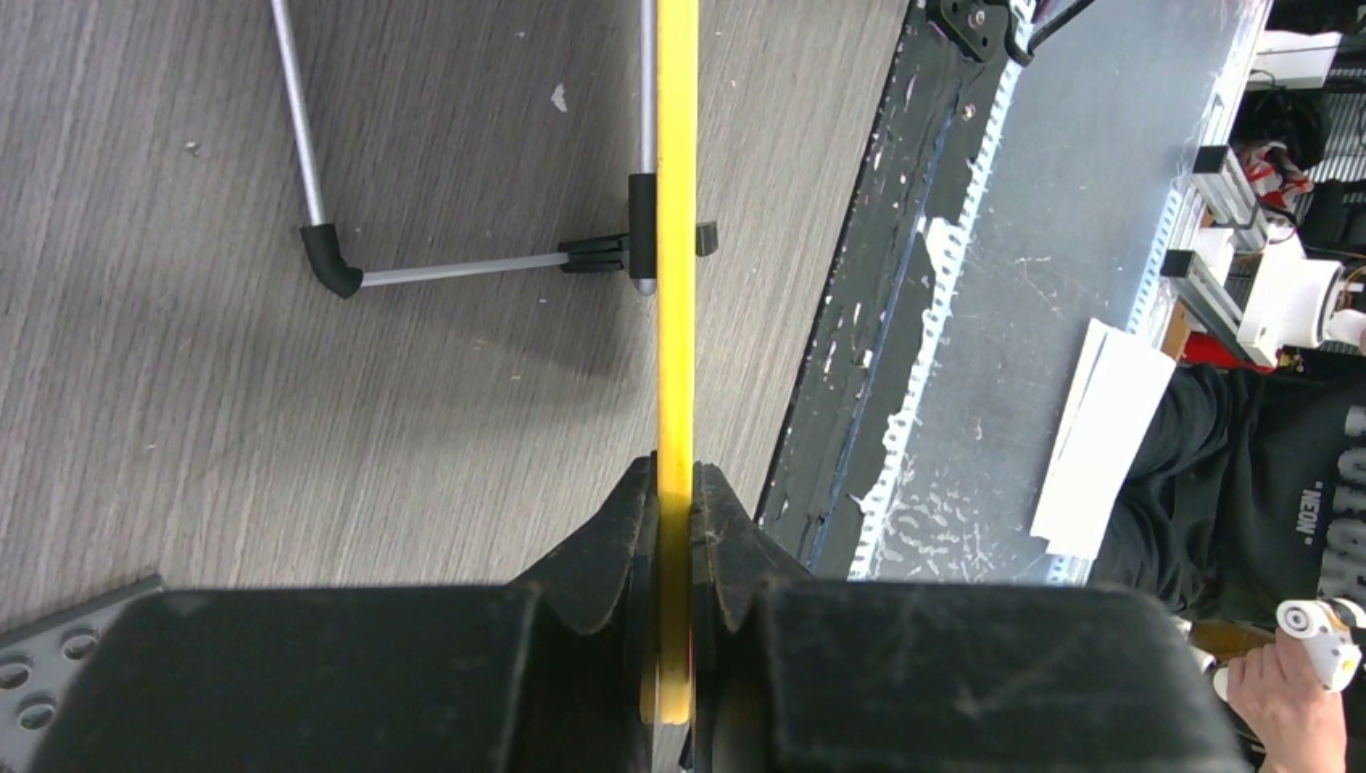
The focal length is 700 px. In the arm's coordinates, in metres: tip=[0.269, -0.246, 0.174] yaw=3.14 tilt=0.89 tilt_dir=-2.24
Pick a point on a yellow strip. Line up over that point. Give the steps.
Yellow strip: pixel (675, 55)
Where the gripper would land: (428, 365)
Offset right in the picture ≈ -0.022 m, ignoring height (the point only appears right of the landing spot because of the viewpoint)
Offset up in the picture ≈ 0.074 m
Picture right, in the arm's axes = (cos(yaw), sin(yaw)) = (cos(3.14), sin(3.14)) = (-1.000, 0.002)
Picture up, in the arm's axes = (-sin(yaw), cos(yaw)) = (-0.002, -1.000)
Move = offset right × picture right + offset up × picture up = -0.022 × (-1.000, 0.002) + 0.074 × (-0.002, -1.000) = (0.022, -0.074) m
Goal = tip + move = (0.269, -0.246) + (0.022, -0.074) = (0.291, -0.320) m
Length of the move = √(0.022² + (-0.074)²) = 0.077 m
Lined up already (within 0.02 m)? 0.077 ≥ 0.02, so no
